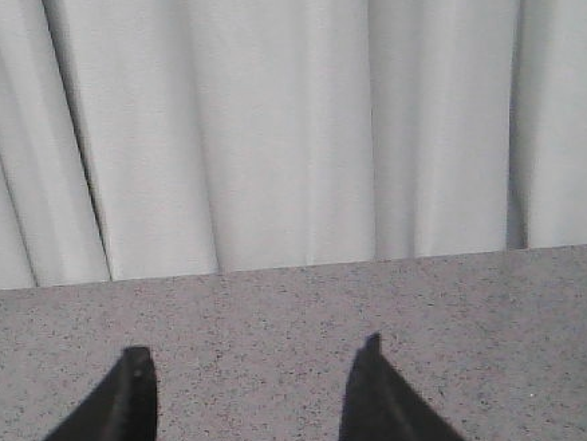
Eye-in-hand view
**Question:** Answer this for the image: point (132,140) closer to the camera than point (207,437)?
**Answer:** nope

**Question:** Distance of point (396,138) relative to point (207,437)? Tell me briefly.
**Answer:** Straight-line distance, point (207,437) to point (396,138): 327 mm.

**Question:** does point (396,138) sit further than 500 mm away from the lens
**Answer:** yep

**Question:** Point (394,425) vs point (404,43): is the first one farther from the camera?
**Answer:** nope

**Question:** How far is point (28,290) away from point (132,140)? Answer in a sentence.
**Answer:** From point (28,290) to point (132,140) it is 189 mm.

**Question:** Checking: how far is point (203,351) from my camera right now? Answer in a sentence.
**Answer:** From the look of it, point (203,351) is 550 mm from the camera.

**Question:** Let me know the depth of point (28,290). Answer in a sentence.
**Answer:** The range from the camera to point (28,290) is 631 mm.

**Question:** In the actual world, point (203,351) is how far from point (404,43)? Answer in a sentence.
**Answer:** From point (203,351) to point (404,43) it is 321 mm.

